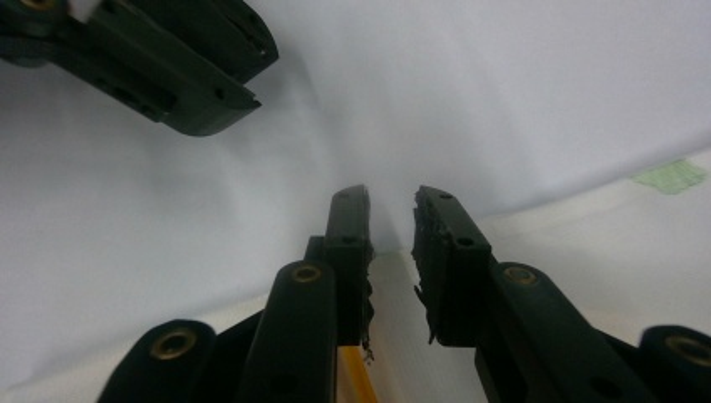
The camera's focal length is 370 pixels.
Prompt: How far away does the spot at (x=96, y=324) sit from the point where this was shot? [centimetres] Just the number.
Response: 11.8

Prompt: Depth estimate for the spot at (x=374, y=59), please. [centimetres] Just the number.
Response: 15.1

Prompt: What distance separates the spot at (x=240, y=252) from the spot at (x=197, y=287)? [centimetres] Just the number.
Response: 1.8

Prompt: Which is nearer to the camera, would you say: the spot at (x=277, y=382) or the spot at (x=351, y=153)?
Response: spot at (x=277, y=382)

Prompt: Length of the straight line joining the spot at (x=374, y=59) and the spot at (x=351, y=153)? [centimetres] Just the number.
Response: 4.3

